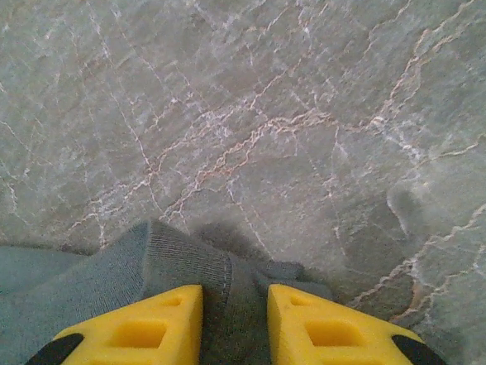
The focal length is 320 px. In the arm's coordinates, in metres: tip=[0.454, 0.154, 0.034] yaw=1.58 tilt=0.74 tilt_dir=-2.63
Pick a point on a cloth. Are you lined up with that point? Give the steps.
Cloth: at (154, 259)
Going straight down, the gripper lands at: (238, 300)
Gap right in the picture ≈ -0.022 m
Gap up in the picture ≈ 0.012 m
Picture right, in the arm's axes = (cos(yaw), sin(yaw)) = (cos(1.58), sin(1.58)) = (-0.009, 1.000)
Picture up, in the arm's axes = (-sin(yaw), cos(yaw)) = (-1.000, -0.009)
Move = gap right · picture right + gap up · picture up = -0.022 · (-0.009, 1.000) + 0.012 · (-1.000, -0.009) = (-0.012, -0.022) m
New position = tip + move = (0.454, 0.154) + (-0.012, -0.022) = (0.442, 0.132) m
Length of the move = √((-0.012)² + (-0.022)²) = 0.025 m
Lined up (within 0.02 m)? 0.025 ≥ 0.02, so no
